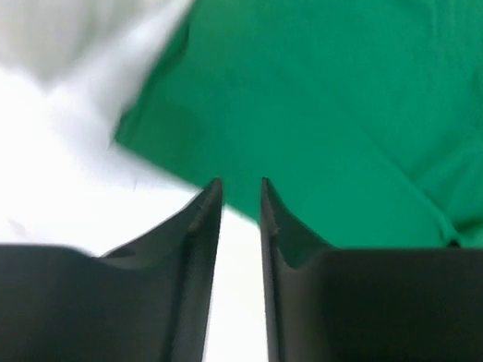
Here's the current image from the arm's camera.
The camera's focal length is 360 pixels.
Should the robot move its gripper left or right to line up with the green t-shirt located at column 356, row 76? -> right
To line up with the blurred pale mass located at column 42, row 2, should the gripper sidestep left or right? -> left
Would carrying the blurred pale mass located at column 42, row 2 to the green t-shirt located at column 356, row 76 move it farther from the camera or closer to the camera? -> farther
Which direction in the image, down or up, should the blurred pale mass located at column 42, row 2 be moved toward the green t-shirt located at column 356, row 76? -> down
